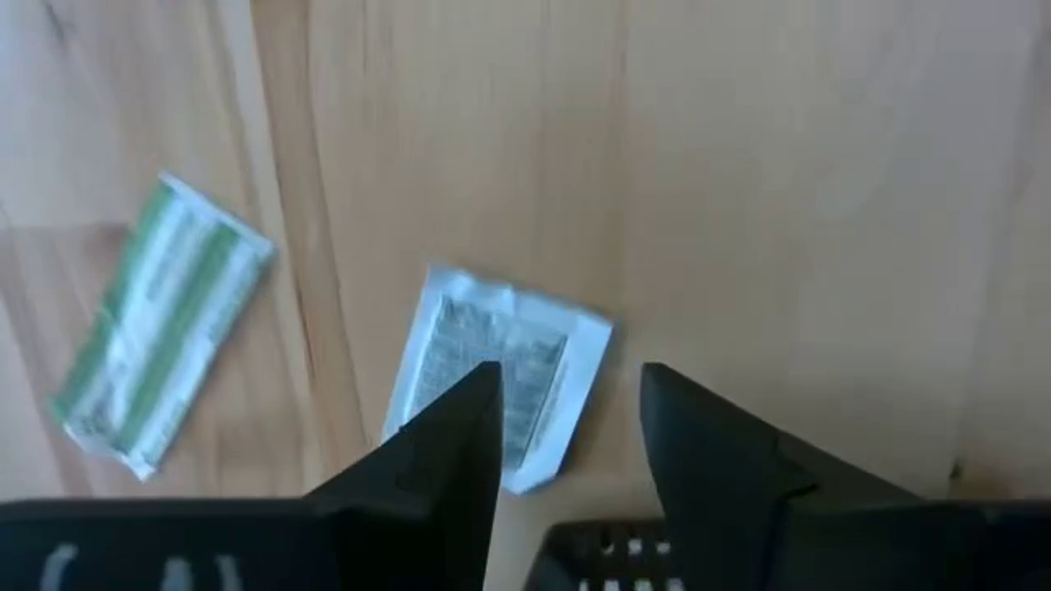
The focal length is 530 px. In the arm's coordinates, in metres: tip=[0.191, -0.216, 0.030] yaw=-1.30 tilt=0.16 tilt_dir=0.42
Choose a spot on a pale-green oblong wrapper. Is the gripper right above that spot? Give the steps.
Pale-green oblong wrapper: pixel (158, 322)
Spot straight below the gripper: (571, 347)
Error right in the image ≈ -0.117 m
Error up in the image ≈ 0.005 m
Image right, in the arm's axes = (cos(yaw), sin(yaw)) = (cos(-1.30), sin(-1.30)) = (0.267, -0.964)
Image up, in the arm's axes = (-sin(yaw), cos(yaw)) = (0.964, 0.267)
Move = error right · image right + error up · image up = -0.117 · (0.267, -0.964) + 0.005 · (0.964, 0.267) = (-0.026, 0.114) m
Target = tip + move = (0.191, -0.216) + (-0.026, 0.114) = (0.165, -0.102) m
Distance to move = √((-0.026)² + 0.114²) = 0.117 m
Lined up (within 0.02 m)? 0.117 ≥ 0.02, so no
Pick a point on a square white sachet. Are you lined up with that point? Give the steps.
Square white sachet: pixel (529, 370)
Spot straight below the gripper: (571, 347)
Error right in the image ≈ -0.011 m
Error up in the image ≈ -0.007 m
Image right, in the arm's axes = (cos(yaw), sin(yaw)) = (cos(-1.30), sin(-1.30)) = (0.267, -0.964)
Image up, in the arm's axes = (-sin(yaw), cos(yaw)) = (0.964, 0.267)
Move = error right · image right + error up · image up = -0.011 · (0.267, -0.964) + (-0.007) · (0.964, 0.267) = (-0.010, 0.009) m
Target = tip + move = (0.191, -0.216) + (-0.010, 0.009) = (0.181, -0.207) m
Distance to move = √((-0.010)² + 0.009²) = 0.013 m
Lined up (within 0.02 m)? 0.013 < 0.02, so yes
